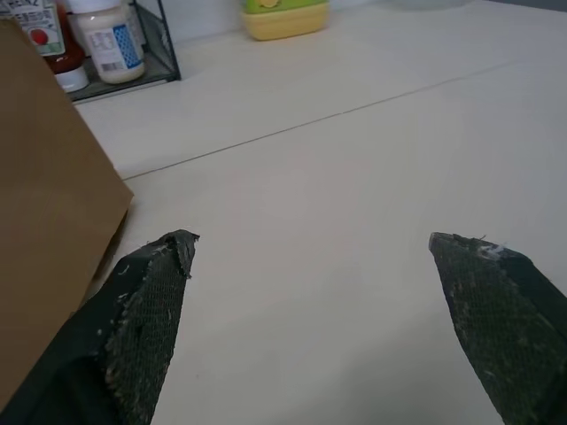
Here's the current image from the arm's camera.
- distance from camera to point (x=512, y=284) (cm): 6.7
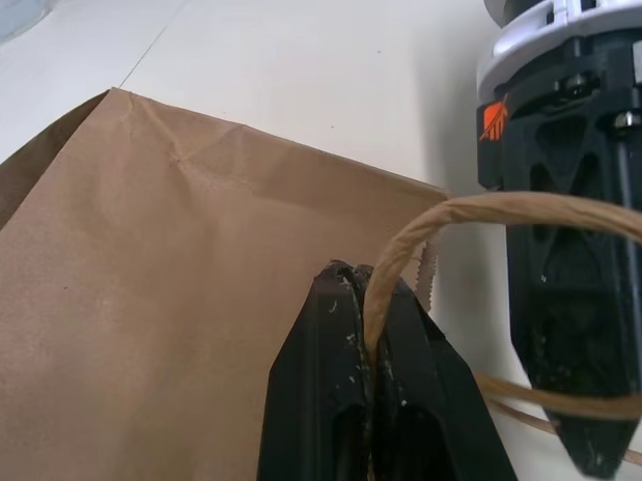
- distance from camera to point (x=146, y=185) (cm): 12.7
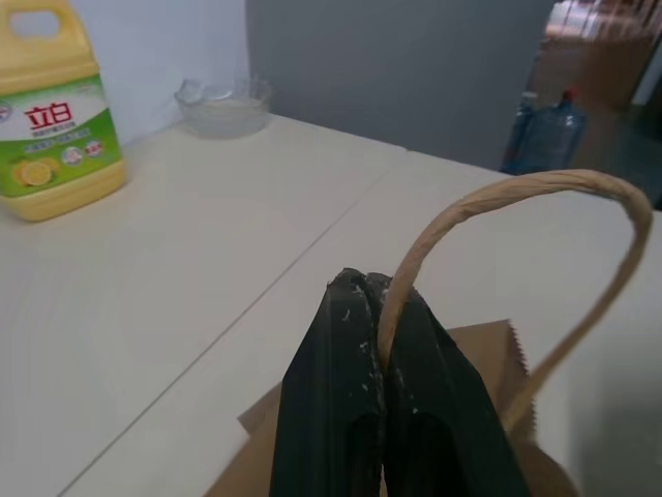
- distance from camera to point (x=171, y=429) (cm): 28.6
